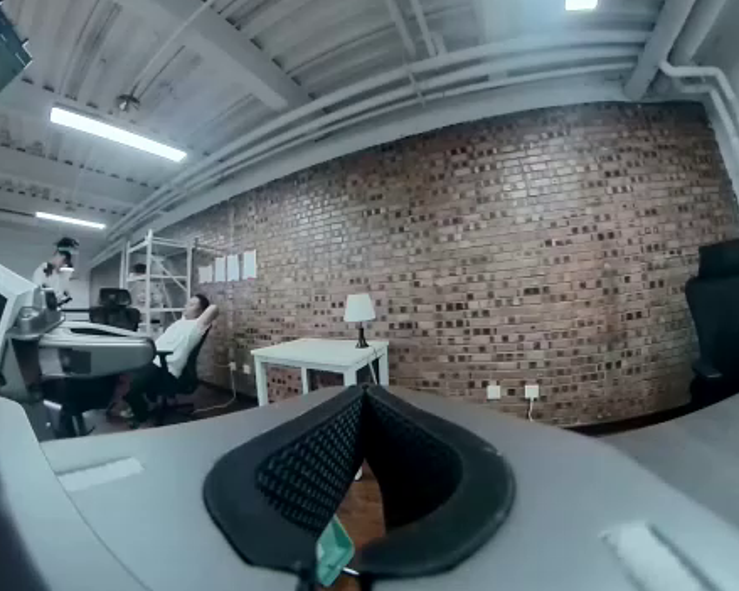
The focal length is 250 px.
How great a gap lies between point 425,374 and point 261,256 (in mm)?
1890

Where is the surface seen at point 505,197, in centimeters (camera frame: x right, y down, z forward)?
(94.9, -65.4, 154.4)

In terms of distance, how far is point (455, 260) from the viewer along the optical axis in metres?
1.705

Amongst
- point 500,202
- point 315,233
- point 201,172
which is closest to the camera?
point 500,202

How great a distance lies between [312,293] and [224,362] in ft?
5.004

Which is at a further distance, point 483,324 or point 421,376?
point 421,376

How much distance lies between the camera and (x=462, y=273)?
169.0cm

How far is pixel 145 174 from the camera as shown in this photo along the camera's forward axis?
273.0cm

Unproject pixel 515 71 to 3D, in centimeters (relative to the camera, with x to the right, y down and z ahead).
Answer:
(113.2, -165.4, 131.6)

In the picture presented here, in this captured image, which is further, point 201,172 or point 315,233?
point 201,172

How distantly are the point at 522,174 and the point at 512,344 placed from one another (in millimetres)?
1170

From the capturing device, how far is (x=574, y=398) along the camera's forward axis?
4.572 ft

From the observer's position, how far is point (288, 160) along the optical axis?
228.9 cm

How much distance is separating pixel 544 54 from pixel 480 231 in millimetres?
1319

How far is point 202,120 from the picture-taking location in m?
1.960

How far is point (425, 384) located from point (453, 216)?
4.043 feet

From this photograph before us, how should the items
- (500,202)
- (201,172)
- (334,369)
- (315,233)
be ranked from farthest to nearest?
(201,172)
(315,233)
(500,202)
(334,369)

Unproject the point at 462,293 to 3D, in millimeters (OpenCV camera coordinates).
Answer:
(637, -4, 1695)

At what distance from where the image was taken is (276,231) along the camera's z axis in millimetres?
2360

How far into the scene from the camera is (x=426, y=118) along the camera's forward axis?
5.674 feet

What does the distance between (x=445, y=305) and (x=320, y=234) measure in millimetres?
1203

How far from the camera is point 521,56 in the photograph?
1.140 metres

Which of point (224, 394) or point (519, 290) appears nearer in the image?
point (519, 290)
